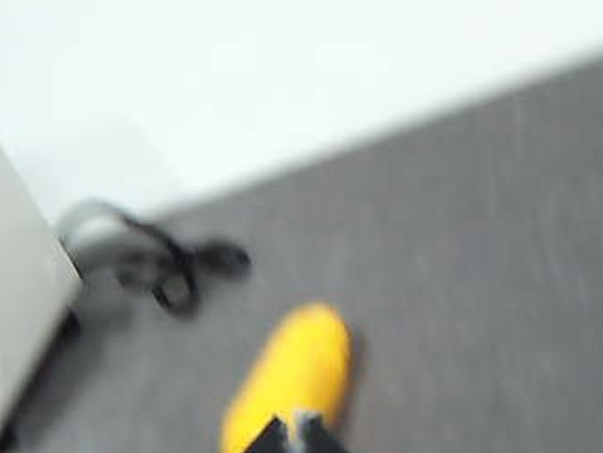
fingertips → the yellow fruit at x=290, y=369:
11.7 in.
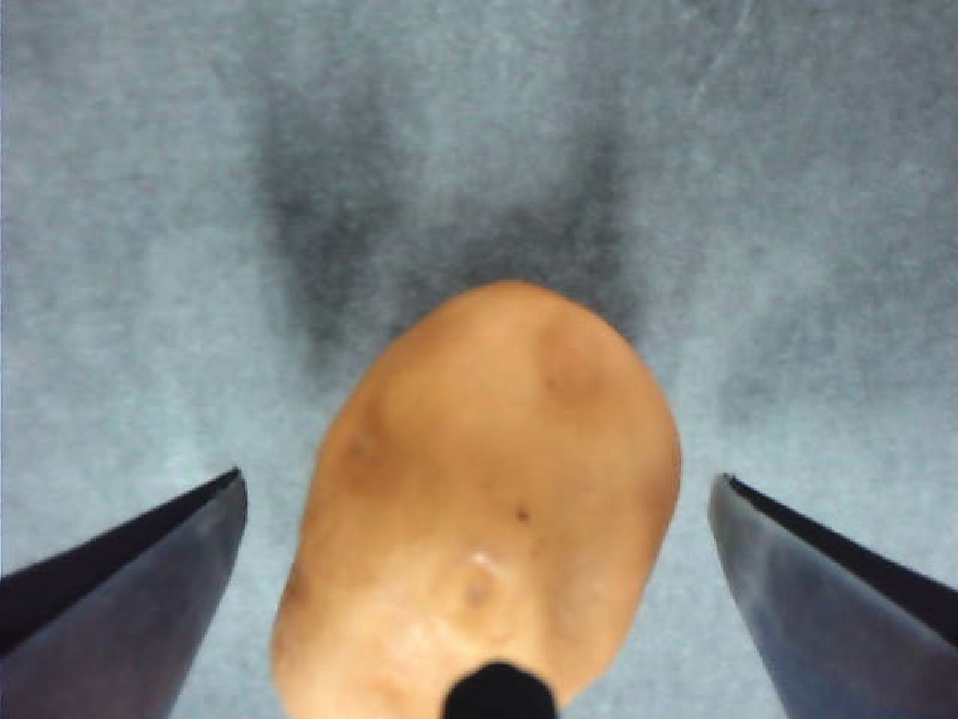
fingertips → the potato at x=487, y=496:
1.2 in.
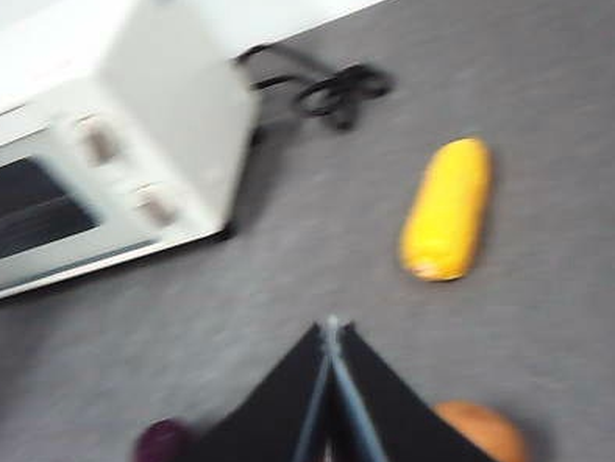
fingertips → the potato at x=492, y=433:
9.5 in.
